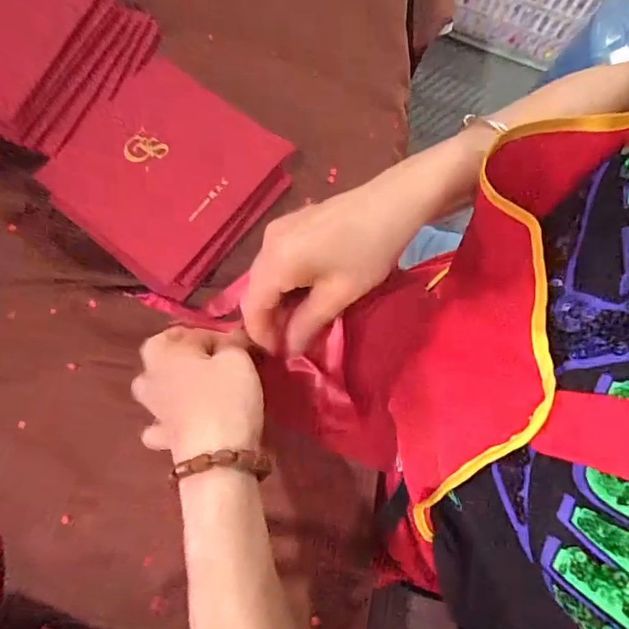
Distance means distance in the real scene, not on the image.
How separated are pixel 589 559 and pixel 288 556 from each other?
0.727 ft

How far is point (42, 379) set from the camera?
1.127 ft

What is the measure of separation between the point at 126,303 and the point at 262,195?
0.13 metres

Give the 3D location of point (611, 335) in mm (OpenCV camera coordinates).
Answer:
(107, 8, 167)

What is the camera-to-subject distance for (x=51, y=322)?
356mm

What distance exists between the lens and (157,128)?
1.169ft

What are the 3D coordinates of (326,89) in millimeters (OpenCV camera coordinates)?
(10, -194, 400)

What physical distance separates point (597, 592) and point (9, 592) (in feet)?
1.16

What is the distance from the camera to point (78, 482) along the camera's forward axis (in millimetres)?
332

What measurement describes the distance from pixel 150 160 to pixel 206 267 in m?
0.09

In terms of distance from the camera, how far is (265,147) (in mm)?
362

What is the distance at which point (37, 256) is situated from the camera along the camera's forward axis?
0.37 m

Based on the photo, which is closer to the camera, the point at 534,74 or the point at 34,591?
the point at 34,591

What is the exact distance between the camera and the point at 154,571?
0.31 metres

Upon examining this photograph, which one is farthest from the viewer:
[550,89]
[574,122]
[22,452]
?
[22,452]

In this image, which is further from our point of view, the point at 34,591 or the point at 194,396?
the point at 34,591

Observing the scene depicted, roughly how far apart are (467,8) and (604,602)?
3.808ft

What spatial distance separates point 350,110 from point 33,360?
12.62 inches

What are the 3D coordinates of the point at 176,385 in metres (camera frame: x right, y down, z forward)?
(-0.078, 0.040, 0.263)

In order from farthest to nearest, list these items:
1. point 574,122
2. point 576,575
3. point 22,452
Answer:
point 22,452, point 574,122, point 576,575

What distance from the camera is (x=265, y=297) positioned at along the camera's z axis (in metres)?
0.25

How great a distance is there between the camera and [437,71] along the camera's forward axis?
1019mm
